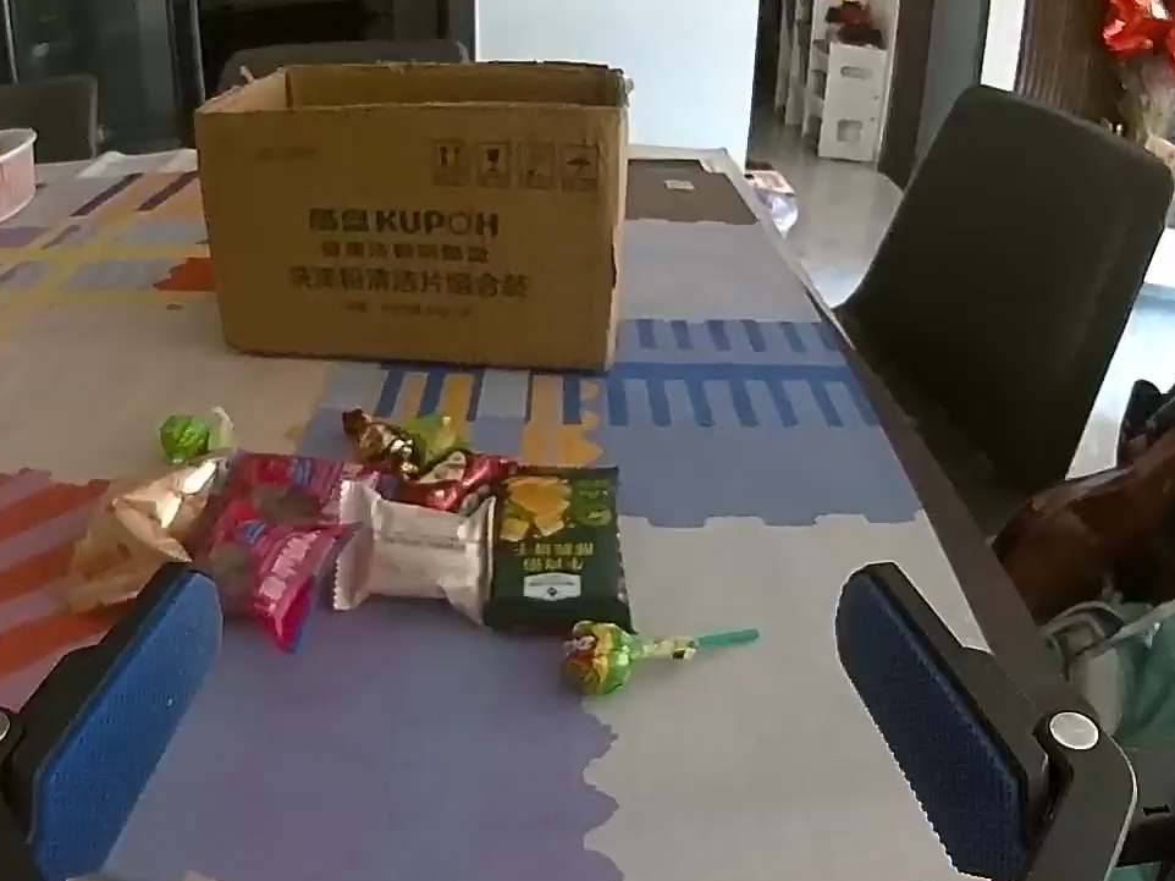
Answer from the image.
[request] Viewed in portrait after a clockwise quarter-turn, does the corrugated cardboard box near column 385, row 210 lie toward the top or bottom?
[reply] top
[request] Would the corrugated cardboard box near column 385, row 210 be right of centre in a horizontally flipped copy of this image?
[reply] yes
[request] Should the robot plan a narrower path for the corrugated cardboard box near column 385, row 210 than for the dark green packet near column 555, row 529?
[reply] no
